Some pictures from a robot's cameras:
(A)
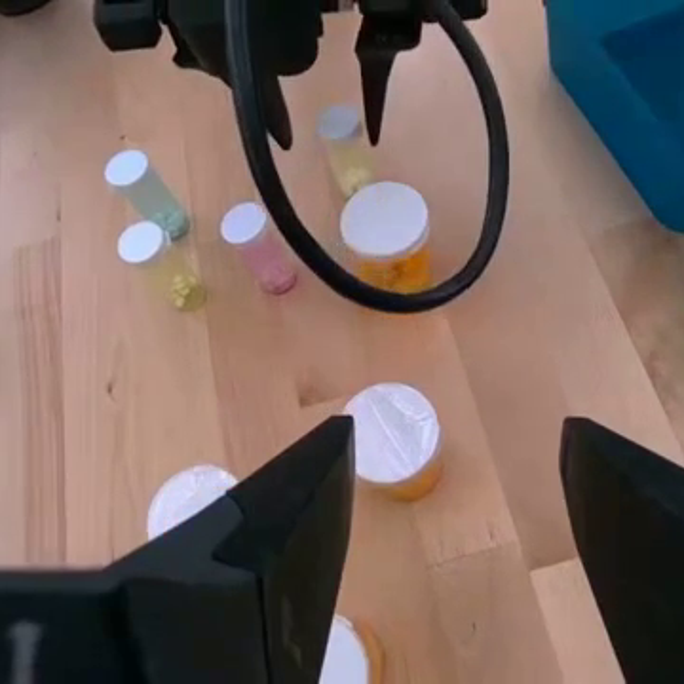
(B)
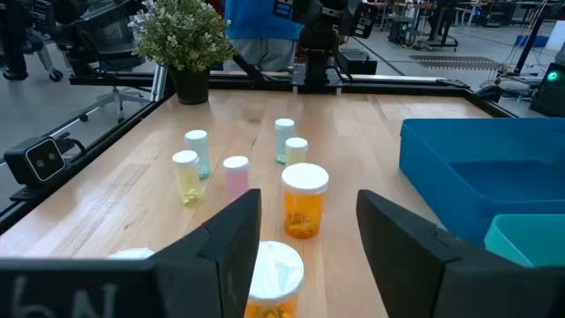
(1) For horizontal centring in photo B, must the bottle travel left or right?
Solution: Right
